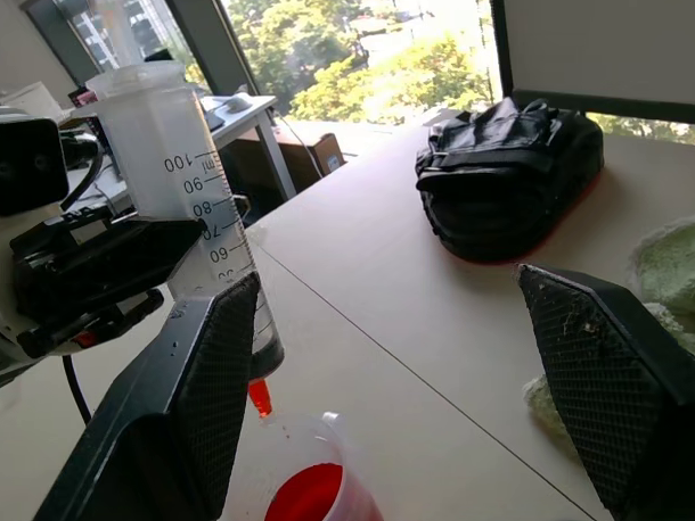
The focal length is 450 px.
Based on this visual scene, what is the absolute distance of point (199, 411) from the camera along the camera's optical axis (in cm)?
6.7

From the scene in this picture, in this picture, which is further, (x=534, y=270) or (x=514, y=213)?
(x=514, y=213)

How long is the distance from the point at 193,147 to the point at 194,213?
0.03m

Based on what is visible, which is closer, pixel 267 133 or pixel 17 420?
pixel 17 420

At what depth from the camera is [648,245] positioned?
1.255 feet

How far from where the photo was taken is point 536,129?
1.532ft

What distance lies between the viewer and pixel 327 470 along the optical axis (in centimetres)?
27.1

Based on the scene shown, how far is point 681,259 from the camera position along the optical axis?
0.36m

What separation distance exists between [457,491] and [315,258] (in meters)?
0.33

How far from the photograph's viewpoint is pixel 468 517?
0.28 metres

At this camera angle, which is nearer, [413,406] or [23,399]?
[413,406]

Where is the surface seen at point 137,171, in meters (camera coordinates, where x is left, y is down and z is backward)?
(0.082, -0.035, -0.180)

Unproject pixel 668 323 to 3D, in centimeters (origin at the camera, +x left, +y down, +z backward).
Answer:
(-17.5, 3.5, -25.4)

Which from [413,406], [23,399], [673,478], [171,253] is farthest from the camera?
[23,399]

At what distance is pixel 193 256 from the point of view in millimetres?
187

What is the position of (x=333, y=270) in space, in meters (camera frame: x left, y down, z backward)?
(0.018, 0.012, -0.532)

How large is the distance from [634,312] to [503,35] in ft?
3.26

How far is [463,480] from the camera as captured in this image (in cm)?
29.9

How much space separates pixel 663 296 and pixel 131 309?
0.34 meters

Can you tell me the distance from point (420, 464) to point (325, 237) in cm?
33.6

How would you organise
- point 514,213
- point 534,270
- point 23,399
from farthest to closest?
point 23,399, point 514,213, point 534,270

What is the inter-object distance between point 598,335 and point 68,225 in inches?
8.31

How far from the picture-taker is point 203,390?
0.227ft
